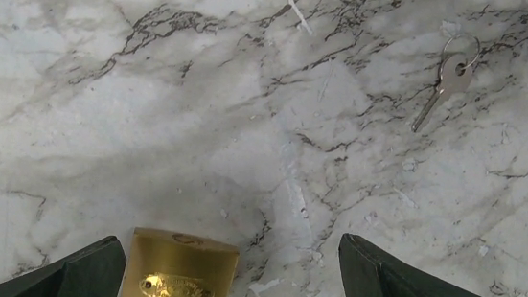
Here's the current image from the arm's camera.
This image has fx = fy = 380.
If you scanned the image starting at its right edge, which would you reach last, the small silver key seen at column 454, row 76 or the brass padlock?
The brass padlock.
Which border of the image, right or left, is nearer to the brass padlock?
Left.
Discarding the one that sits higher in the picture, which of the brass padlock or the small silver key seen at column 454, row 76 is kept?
The brass padlock.
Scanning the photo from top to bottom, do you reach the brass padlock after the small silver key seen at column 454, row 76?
Yes.
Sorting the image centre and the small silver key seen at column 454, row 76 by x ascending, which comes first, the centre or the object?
The centre.
